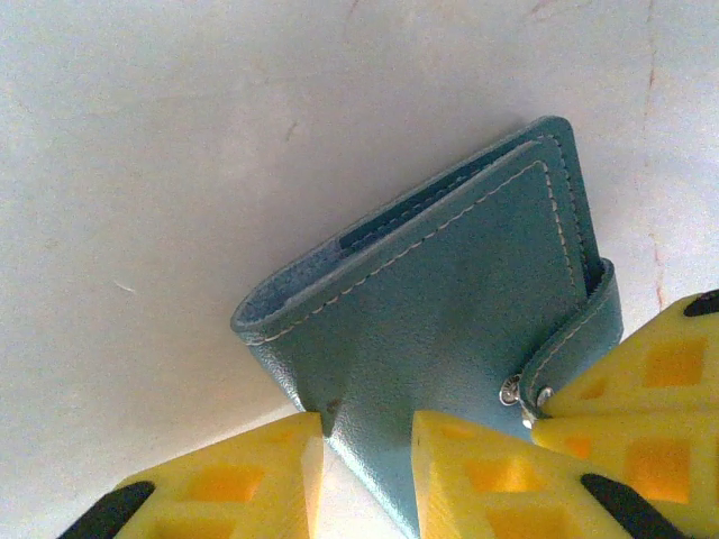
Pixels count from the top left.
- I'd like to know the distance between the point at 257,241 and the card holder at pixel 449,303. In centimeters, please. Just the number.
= 4.0
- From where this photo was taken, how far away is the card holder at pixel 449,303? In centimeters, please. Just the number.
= 9.1
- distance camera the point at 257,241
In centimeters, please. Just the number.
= 8.5
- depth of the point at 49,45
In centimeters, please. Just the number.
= 6.3
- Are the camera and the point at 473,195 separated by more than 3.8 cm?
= Yes
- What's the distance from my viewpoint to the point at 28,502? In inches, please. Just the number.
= 3.3
